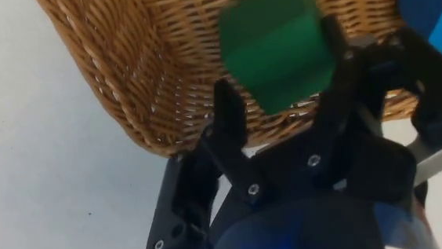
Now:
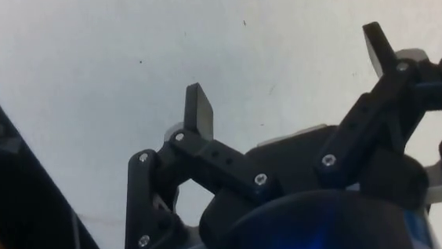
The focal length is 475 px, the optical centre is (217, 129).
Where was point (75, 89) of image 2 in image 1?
[28, 244]
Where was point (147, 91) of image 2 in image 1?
[105, 236]
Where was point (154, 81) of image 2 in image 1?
[109, 227]
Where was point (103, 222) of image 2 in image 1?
out of view
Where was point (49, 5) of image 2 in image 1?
out of view
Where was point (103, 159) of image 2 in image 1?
out of view
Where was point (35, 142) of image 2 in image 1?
out of view
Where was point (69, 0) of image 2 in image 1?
out of view
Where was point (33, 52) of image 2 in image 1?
out of view
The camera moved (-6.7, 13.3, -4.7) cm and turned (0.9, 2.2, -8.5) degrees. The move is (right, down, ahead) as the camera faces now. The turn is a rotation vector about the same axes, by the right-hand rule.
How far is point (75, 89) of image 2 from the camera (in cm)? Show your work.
In image 1: (28, 244)
Lens distortion: small
Without the rotation = (28, 244) rotated by (-0.9, -2.2, 8.5) degrees = (-10, 223)
Parallax in y = 223 - 89 = 134 px
Pixels from centre = 223 - 129 = 94 px
Depth = (focal length * move down - pixels from centre * move ahead) / parallax = (475 * 13.3 - 94 * (-4.7)) / 134 = (6317.5 - (-441.8)) / 134 = 6759.3 / 134 = 50.4 cm
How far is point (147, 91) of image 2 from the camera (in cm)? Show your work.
In image 1: (105, 236)
Lens distortion: small
Without the rotation = (105, 236) rotated by (-0.9, -2.2, 8.5) degrees = (70, 226)
Parallax in y = 226 - 91 = 135 px
Pixels from centre = 226 - 129 = 97 px
Depth = (focal length * move down - pixels from centre * move ahead) / parallax = (475 * 13.3 - 97 * (-4.7)) / 135 = (6317.5 - (-455.9)) / 135 = 6773.4 / 135 = 50.2 cm
